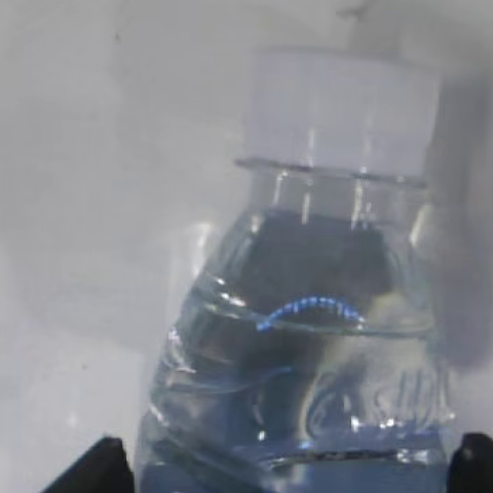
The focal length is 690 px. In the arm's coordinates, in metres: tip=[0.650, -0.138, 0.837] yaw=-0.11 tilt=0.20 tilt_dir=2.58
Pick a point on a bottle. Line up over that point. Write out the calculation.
Bottle: pixel (292, 459)
Going straight down, the gripper lands at: (286, 453)
Error right in the image ≈ 0.001 m
Error up in the image ≈ 0.000 m
Image right, in the arm's axes = (cos(yaw), sin(yaw)) = (cos(-0.11), sin(-0.11)) = (0.994, -0.110)
Image up, in the arm's axes = (-sin(yaw), cos(yaw)) = (0.110, 0.994)
Move = error right * image right + error up * image up = 0.001 * (0.994, -0.110) + 0.000 * (0.110, 0.994) = (0.001, 0.000) m
Target = tip + move = (0.650, -0.138) + (0.001, 0.000) = (0.651, -0.138) m
Distance to move = sqrt(0.001^2 + 0.000^2) = 0.001 m
Lined up to begin with (within 0.02 m)? 0.001 < 0.02, so yes
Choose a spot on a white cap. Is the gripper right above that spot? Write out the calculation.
White cap: pixel (342, 111)
Going straight down, the gripper lands at: (286, 453)
Error right in the image ≈ 0.004 m
Error up in the image ≈ 0.056 m
Image right, in the arm's axes = (cos(yaw), sin(yaw)) = (cos(-0.11), sin(-0.11)) = (0.994, -0.110)
Image up, in the arm's axes = (-sin(yaw), cos(yaw)) = (0.110, 0.994)
Move = error right * image right + error up * image up = 0.004 * (0.994, -0.110) + 0.056 * (0.110, 0.994) = (0.010, 0.055) m
Target = tip + move = (0.650, -0.138) + (0.010, 0.055) = (0.660, -0.083) m
Distance to move = sqrt(0.010^2 + 0.055^2) = 0.056 m
Lined up (within 0.02 m)? 0.056 >= 0.02, so no
